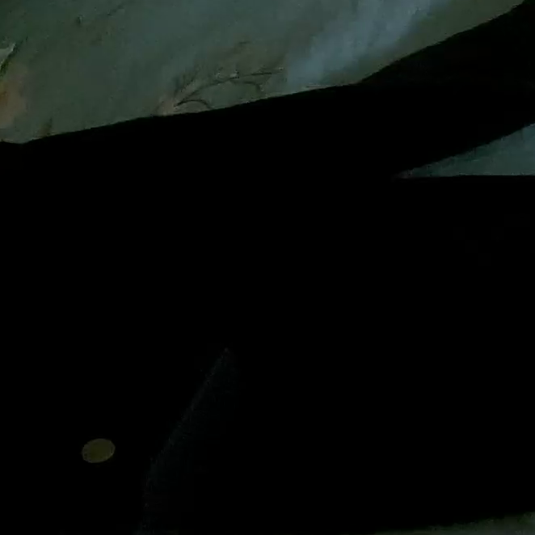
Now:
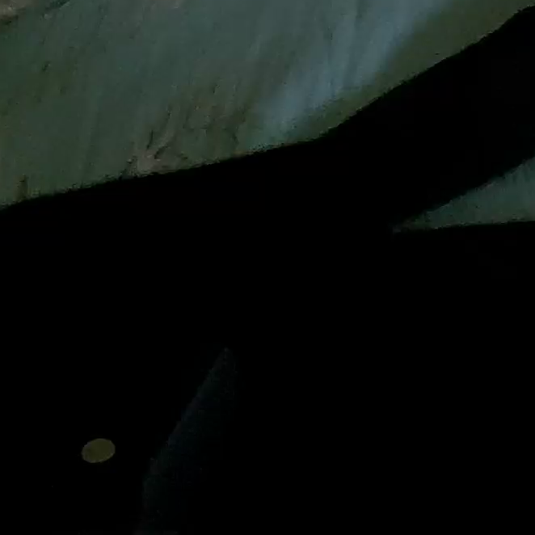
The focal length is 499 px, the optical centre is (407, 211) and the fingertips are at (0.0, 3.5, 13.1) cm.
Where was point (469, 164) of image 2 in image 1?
[480, 122]
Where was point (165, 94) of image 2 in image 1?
[195, 50]
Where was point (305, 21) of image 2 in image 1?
out of view
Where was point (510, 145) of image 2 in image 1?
[517, 104]
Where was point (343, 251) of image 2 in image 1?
[355, 193]
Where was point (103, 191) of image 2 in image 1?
[119, 132]
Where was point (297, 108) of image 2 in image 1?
[321, 69]
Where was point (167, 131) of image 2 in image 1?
[194, 82]
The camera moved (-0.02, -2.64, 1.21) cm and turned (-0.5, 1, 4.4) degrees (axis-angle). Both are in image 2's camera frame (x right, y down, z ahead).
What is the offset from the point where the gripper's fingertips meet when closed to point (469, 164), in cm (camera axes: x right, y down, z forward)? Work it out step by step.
Same point in image 1: (480, 122)
Lens distortion: small
With the camera's turn undone = (480, 122) rotated by (0.5, -1, -4.4) degrees = (464, 113)
Shift in y = 113 - 164 = -51 px
Pixels from centre = 113 - 211 = -98 px
Depth = (focal length · move down - pixels from centre · move ahead) / shift = (499 · (-2.64) - (-98) · 1.21) / (-51) = (-1317.36 - (-118.58)) / (-51) = -1198.78 / (-51) = 23.5 cm
Right of the camera = (x - centre x) · depth / focal length = (469 - 407) · 23.5 / 499 = 2.9 cm
Down from the camera = (y - centre y) · depth / focal length = (164 - 211) · 23.5 / 499 = -2.2 cm
From the fingertips = (right, down, depth) - fingertips = (2.9, -2.2, 23.5) - (0.0, 3.5, 13.1) = (2.9, -5.7, 10.4) cm
Between the fingers? no
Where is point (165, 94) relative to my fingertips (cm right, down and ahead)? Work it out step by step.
Same point in image 1: (195, 50)
Lens distortion: too large to triangulate
Depth by eye ≈ 28.6 cm
Right of the camera ≈ -15.5 cm
Down from the camera ≈ -7.5 cm
From the fingertips = (right, down, depth) - fingertips = (-15.5, -7.5, 28.6) - (0.0, 3.5, 13.1) = (-15.5, -11.0, 15.5) cm
Between the fingers? no
